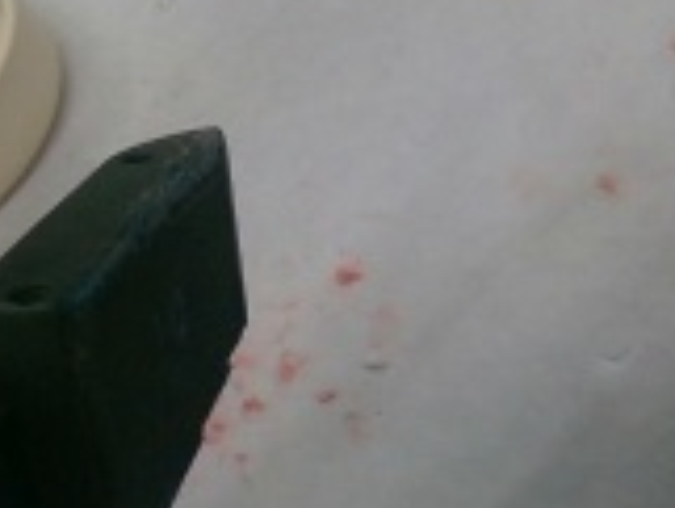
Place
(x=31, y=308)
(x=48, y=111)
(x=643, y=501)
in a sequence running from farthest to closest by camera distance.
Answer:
(x=48, y=111), (x=643, y=501), (x=31, y=308)

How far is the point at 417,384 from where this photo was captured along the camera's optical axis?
142 mm

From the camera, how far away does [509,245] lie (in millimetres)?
146

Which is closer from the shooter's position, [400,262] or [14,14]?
[400,262]

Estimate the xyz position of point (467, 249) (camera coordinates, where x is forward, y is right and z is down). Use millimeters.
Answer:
(150, 22, -1)

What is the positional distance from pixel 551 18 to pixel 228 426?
9.2cm

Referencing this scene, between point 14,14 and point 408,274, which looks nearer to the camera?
point 408,274

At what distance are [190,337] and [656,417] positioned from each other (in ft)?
0.216

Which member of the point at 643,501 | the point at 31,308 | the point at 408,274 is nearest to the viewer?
the point at 31,308

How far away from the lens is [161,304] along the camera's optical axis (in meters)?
0.093

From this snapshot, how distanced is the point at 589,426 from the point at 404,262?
0.141 ft

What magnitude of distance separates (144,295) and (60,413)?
14mm

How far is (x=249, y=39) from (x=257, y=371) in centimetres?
7.6

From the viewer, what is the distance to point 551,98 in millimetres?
157

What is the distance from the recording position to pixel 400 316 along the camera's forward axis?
0.149 metres

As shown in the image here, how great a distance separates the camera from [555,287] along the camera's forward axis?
140 millimetres

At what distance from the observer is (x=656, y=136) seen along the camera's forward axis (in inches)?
5.69

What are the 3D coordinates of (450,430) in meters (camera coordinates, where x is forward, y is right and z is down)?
(0.136, 0.017, 0.027)

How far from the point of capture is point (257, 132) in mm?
182

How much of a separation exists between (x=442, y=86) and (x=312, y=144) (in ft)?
0.088

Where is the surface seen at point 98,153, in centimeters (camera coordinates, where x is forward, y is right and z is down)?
(19.8, -4.7, -2.1)

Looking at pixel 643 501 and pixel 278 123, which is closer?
pixel 643 501

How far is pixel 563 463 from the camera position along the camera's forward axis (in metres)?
0.126
